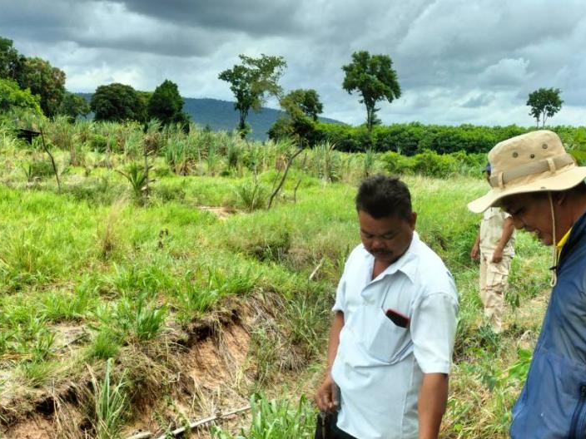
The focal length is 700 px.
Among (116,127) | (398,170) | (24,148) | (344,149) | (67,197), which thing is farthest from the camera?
(344,149)

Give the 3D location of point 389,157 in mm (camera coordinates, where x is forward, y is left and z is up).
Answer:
(28317, -3910, 2482)

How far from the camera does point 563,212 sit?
1786 mm

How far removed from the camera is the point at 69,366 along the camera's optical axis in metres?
4.66

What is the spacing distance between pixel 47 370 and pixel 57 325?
0.81 meters

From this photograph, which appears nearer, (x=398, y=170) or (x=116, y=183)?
(x=116, y=183)

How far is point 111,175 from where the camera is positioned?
13.4m

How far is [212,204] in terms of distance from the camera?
465 inches

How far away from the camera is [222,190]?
42.3ft

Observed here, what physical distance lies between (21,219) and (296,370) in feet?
12.4

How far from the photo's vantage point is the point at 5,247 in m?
6.65

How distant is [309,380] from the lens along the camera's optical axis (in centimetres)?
585

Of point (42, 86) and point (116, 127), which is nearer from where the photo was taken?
point (116, 127)

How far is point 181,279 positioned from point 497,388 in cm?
297

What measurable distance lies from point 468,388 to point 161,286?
2.72m

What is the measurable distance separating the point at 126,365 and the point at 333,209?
22.2 ft

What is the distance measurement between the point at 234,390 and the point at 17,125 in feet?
50.2

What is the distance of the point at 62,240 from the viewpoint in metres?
7.13

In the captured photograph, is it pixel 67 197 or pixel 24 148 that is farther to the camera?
pixel 24 148

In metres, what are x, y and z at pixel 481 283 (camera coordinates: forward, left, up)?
(6.66, -1.84, -0.63)

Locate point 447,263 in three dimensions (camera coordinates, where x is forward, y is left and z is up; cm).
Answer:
(1078, -242, -70)

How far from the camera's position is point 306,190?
15091 mm

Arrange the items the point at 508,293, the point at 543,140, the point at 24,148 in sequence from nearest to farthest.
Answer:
1. the point at 543,140
2. the point at 508,293
3. the point at 24,148
